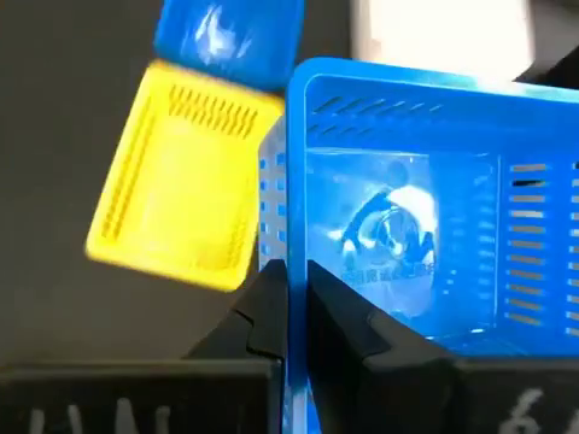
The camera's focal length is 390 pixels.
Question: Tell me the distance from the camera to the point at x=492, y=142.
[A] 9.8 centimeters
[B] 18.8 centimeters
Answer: [B] 18.8 centimeters

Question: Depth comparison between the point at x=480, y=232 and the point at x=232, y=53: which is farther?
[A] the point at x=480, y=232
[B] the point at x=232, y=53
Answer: [B] the point at x=232, y=53

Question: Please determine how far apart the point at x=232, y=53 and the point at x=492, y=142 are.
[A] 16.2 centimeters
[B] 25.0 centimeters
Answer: [B] 25.0 centimeters

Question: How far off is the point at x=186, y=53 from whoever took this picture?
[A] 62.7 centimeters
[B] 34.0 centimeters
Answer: [B] 34.0 centimeters

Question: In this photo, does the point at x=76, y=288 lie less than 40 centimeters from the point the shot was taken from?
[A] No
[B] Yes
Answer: [B] Yes

